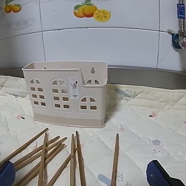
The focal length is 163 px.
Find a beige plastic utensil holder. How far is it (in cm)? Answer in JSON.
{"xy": [65, 95], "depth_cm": 35.1}
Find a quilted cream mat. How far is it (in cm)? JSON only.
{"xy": [172, 143], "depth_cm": 31.3}
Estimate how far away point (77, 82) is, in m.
0.327
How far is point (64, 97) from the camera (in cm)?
35.6
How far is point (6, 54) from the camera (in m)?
0.480
